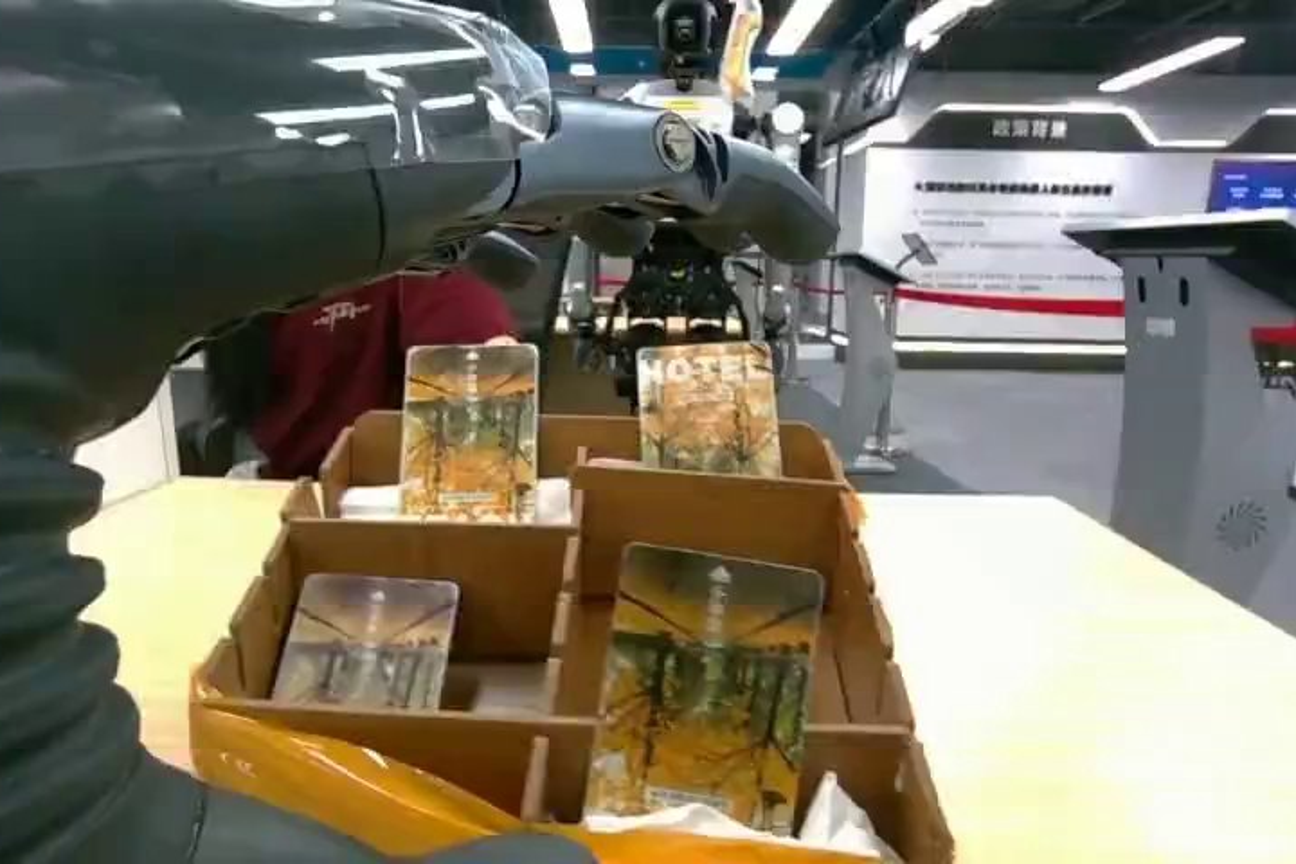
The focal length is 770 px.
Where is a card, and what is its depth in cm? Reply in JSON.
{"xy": [713, 629], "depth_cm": 20.4}
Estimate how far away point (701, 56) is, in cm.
208.1
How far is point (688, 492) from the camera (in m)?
0.291
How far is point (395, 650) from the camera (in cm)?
25.0
